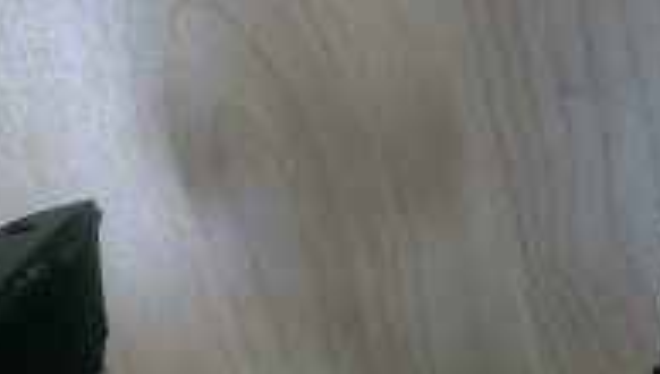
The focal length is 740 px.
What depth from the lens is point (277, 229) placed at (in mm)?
140

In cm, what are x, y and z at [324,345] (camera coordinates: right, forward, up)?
(-0.1, 14.6, -3.2)

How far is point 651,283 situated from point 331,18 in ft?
0.268

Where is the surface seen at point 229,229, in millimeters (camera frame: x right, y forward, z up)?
(-19, 140, -8)

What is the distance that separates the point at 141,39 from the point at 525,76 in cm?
7.0

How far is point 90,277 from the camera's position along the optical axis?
0.312 ft

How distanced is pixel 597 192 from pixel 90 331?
97 mm

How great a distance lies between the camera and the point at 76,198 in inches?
5.39

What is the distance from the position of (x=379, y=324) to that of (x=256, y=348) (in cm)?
2.5

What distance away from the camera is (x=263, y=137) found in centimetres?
13.6

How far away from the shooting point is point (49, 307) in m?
0.082

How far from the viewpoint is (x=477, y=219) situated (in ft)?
0.467

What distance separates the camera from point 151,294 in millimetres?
142

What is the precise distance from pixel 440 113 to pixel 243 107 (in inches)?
1.42

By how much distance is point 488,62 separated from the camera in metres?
0.136

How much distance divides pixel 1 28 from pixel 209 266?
0.057 m

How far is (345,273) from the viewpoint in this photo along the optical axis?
0.143 metres

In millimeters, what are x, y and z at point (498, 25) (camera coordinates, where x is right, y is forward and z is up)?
(30, 134, 29)
